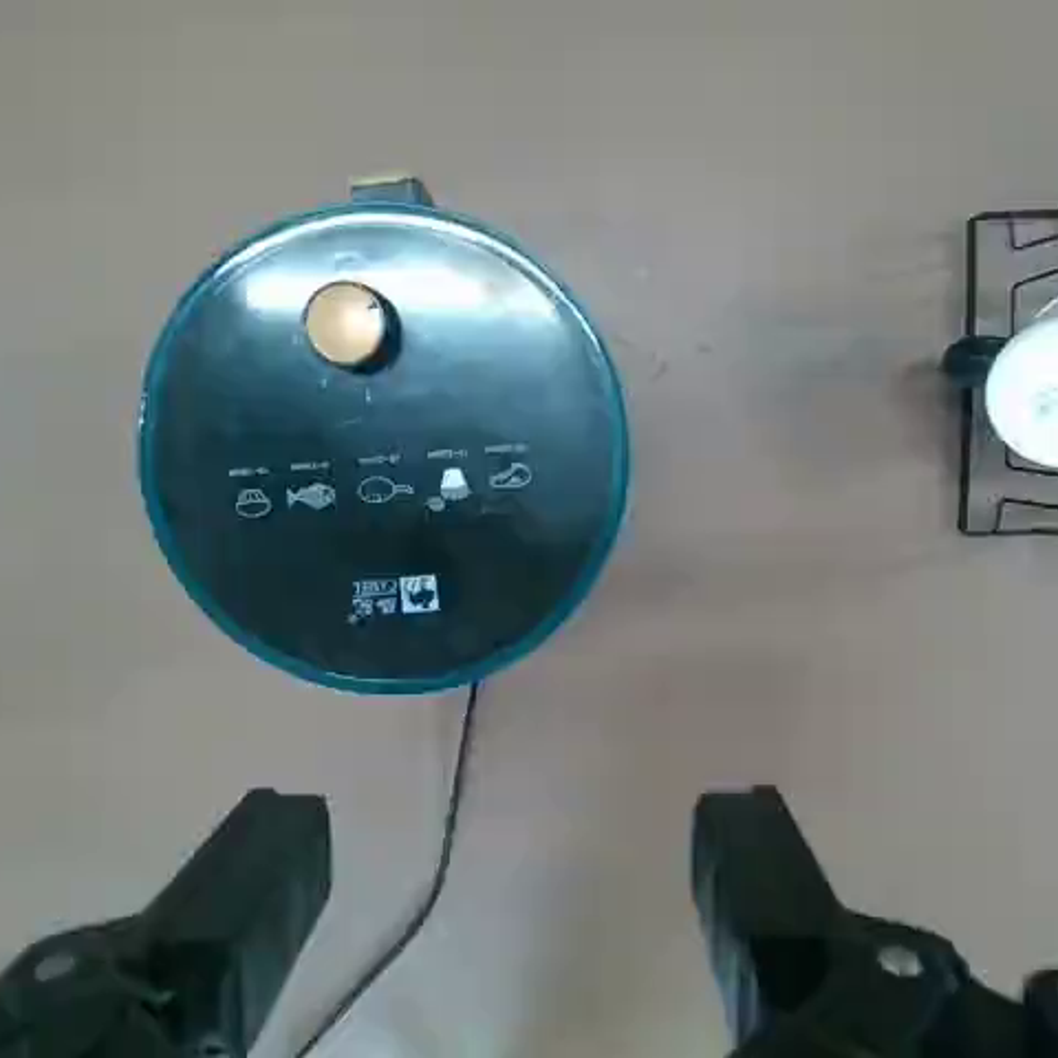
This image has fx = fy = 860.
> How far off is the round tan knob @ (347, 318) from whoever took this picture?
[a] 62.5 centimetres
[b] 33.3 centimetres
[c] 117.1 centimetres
b
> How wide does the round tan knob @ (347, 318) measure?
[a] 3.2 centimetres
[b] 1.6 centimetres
a
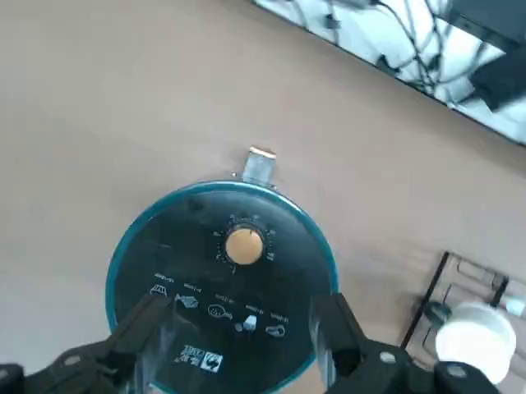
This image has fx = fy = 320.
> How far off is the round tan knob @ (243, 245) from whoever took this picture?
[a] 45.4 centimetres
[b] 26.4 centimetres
b
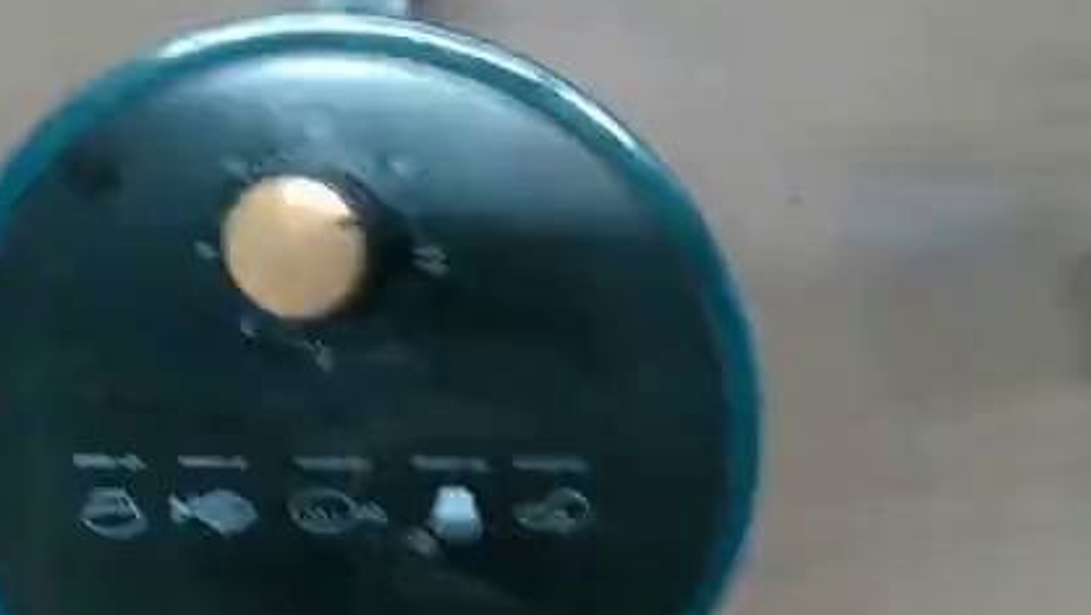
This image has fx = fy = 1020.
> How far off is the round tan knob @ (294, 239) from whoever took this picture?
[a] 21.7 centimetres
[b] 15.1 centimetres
a
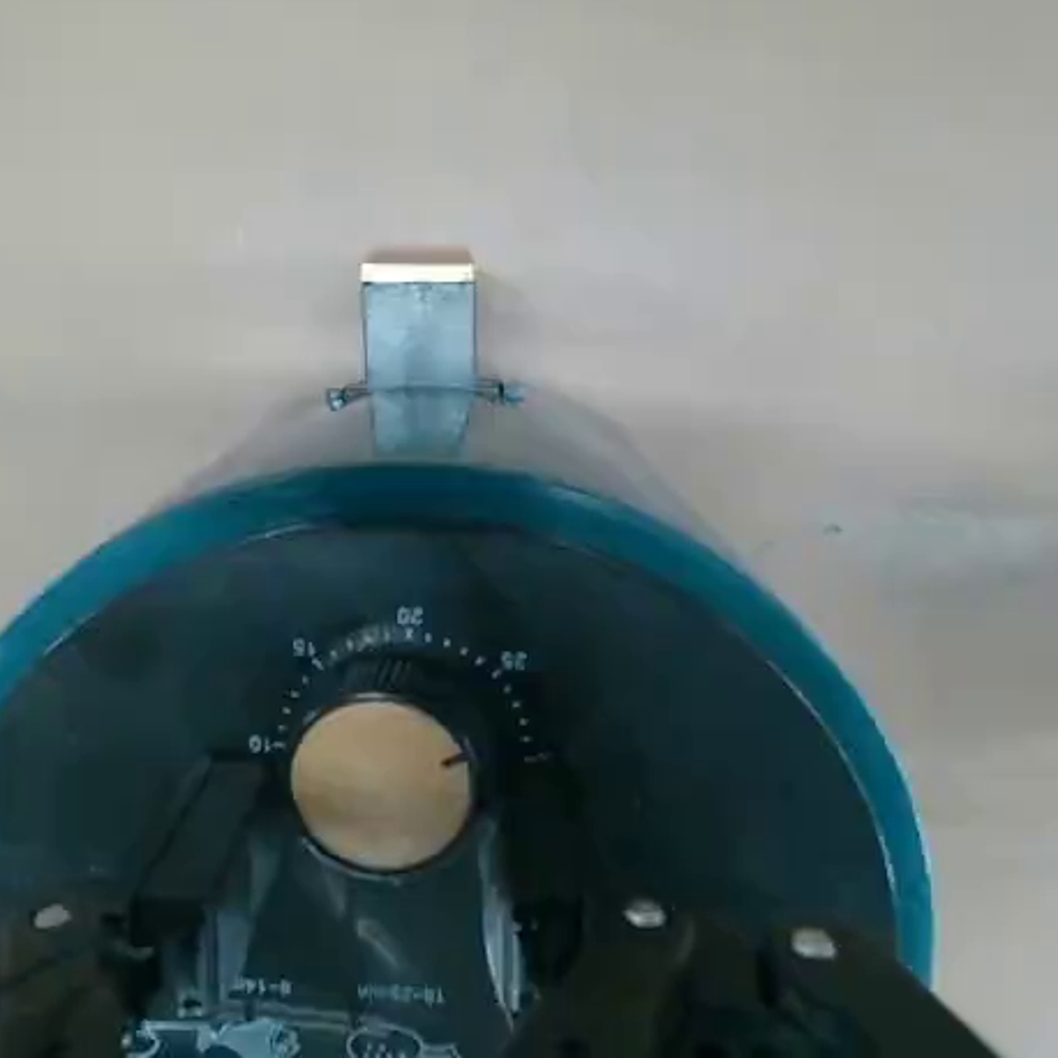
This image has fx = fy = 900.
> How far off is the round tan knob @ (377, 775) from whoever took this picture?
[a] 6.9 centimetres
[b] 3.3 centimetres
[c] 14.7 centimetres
c
